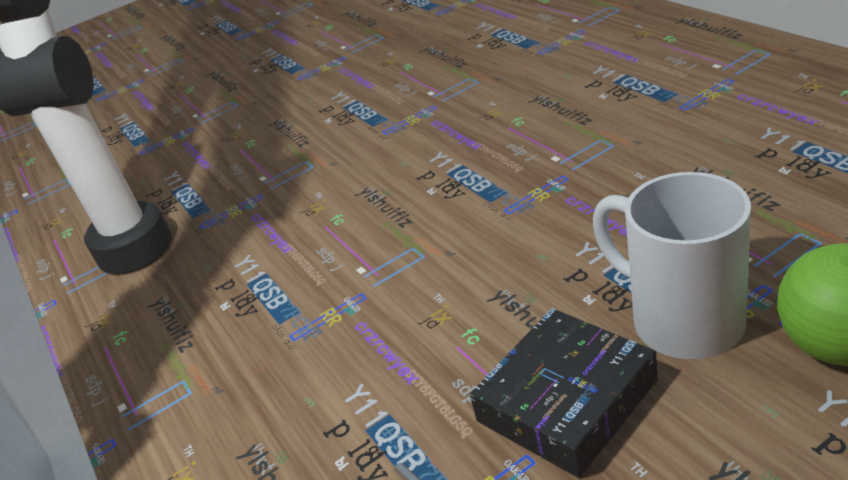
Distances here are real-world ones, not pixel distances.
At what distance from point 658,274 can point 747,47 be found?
1.411ft

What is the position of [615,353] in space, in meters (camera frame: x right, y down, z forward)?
(0.116, 0.069, 0.489)

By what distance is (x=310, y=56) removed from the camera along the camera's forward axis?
102.2cm

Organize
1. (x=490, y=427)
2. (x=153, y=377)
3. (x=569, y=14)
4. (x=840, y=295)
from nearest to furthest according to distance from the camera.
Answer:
(x=840, y=295)
(x=490, y=427)
(x=153, y=377)
(x=569, y=14)

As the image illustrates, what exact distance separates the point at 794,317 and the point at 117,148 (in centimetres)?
74.9

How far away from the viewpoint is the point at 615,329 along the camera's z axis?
54.3 cm

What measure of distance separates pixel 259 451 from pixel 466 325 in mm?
165

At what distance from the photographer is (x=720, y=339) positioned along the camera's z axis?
50.0cm

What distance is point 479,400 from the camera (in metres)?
0.486

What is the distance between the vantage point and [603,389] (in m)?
0.470

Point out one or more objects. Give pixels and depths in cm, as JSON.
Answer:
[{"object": "box", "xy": [565, 390], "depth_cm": 47.5}]

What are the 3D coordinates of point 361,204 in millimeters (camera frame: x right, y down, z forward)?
(-56, -32, 729)

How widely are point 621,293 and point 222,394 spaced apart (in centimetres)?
29.2

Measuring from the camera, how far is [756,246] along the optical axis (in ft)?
1.892

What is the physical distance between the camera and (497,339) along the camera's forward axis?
559 mm

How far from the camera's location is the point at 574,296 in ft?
1.890

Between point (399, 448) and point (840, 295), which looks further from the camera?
point (399, 448)
